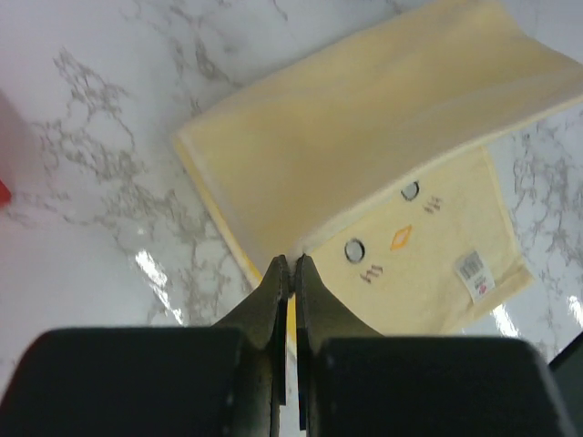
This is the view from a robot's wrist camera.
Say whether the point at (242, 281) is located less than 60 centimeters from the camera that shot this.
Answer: yep
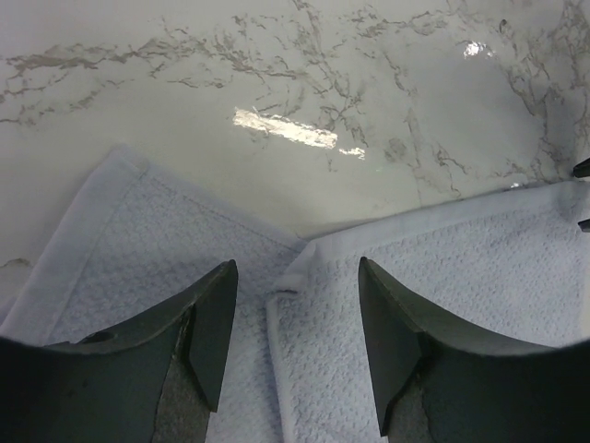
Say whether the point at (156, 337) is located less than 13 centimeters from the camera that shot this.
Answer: yep
